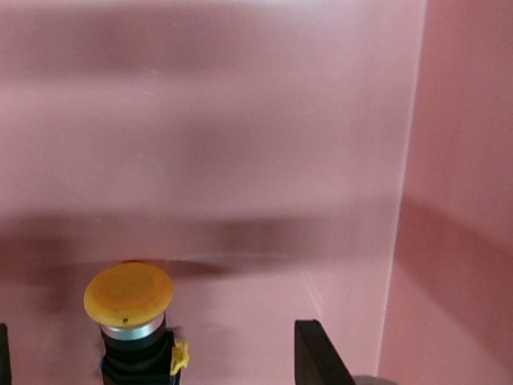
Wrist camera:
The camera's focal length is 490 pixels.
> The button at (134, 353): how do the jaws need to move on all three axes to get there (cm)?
left: 1.1 cm, then down: 3.3 cm, then forward: 4.6 cm
